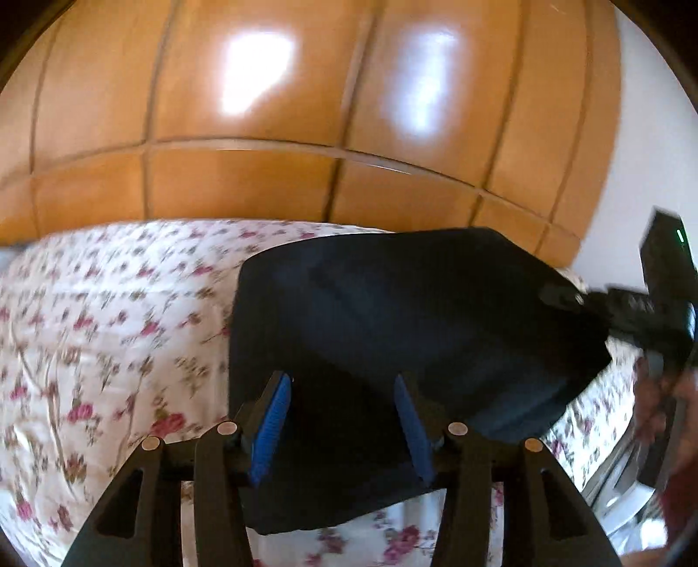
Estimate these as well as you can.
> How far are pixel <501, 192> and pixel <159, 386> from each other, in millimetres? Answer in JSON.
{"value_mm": 869}
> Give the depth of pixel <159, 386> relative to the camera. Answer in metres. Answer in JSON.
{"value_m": 0.190}
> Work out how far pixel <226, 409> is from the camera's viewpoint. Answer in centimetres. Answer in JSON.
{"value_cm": 19.2}
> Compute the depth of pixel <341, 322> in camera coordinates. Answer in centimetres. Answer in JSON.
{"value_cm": 19.5}
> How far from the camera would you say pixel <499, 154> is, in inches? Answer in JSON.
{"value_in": 22.1}
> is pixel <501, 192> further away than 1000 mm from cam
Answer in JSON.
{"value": false}
